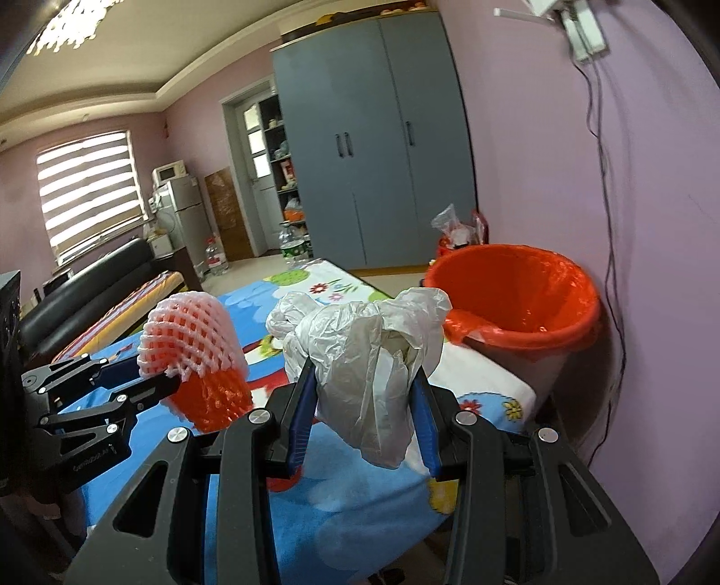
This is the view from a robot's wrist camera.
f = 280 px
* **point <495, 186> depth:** 103.7 cm
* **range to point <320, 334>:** 11.3 cm
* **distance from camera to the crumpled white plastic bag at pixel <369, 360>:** 10.1 cm
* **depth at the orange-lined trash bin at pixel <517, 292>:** 45.6 cm
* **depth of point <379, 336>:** 10.2 cm
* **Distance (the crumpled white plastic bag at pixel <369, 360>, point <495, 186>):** 121.0 cm
